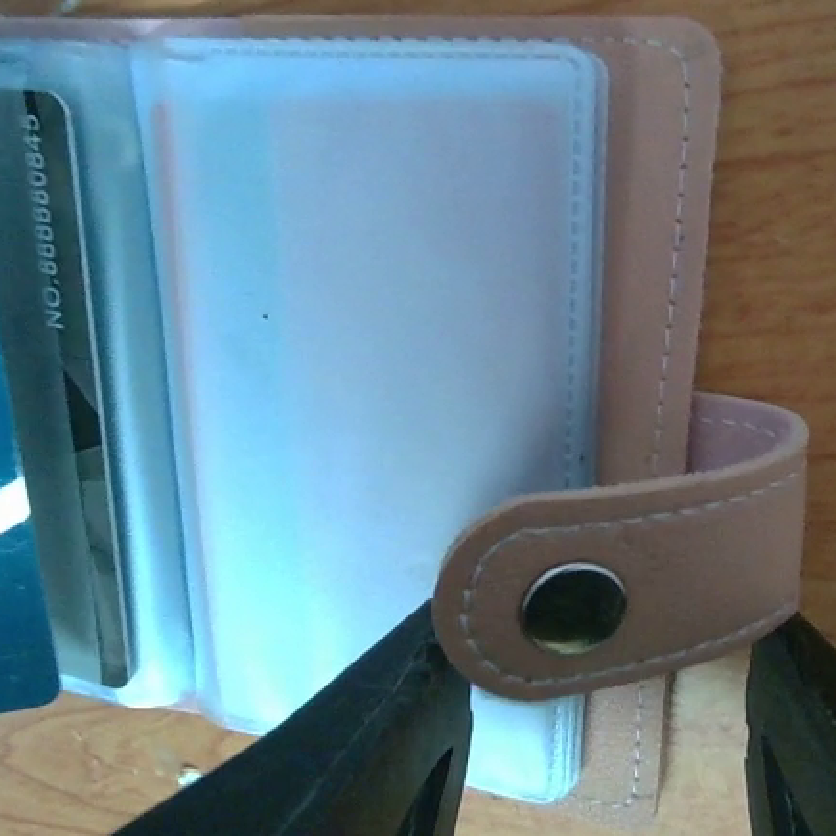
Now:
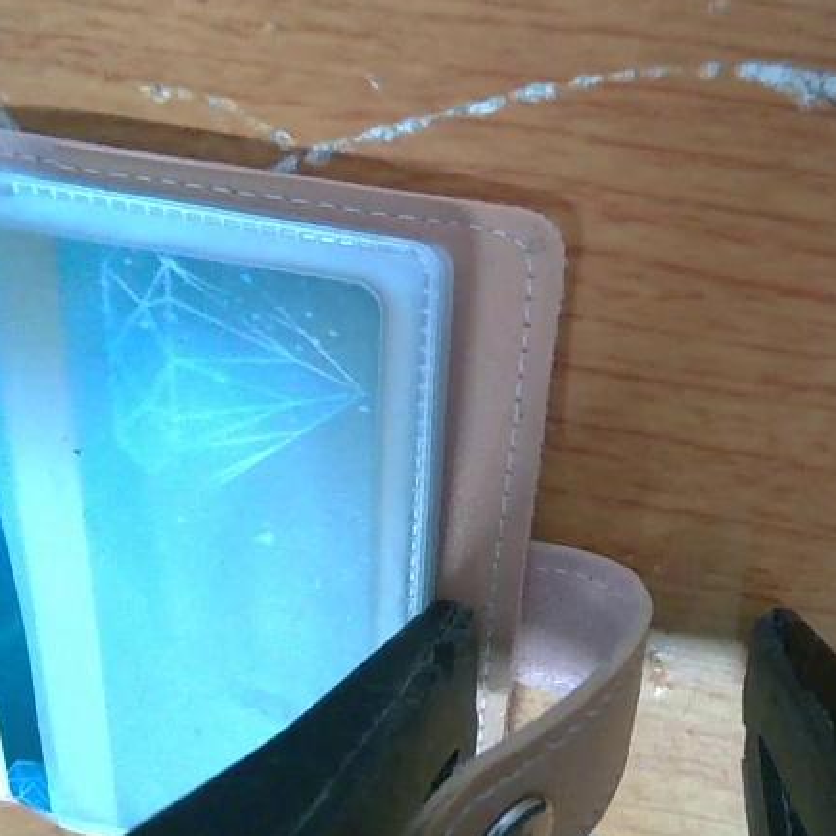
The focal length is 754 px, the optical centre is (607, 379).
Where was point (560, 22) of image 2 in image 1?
out of view
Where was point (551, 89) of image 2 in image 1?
out of view
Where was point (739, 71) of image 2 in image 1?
out of view
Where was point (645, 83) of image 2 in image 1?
out of view
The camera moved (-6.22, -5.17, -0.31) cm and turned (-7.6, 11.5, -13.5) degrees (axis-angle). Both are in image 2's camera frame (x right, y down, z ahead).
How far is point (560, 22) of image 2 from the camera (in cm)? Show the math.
In image 1: out of view, so can't triangulate
Estimated depth ≈ 7.7 cm
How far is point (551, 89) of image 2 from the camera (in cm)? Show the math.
In image 1: out of view, so can't triangulate
Estimated depth ≈ 7.9 cm
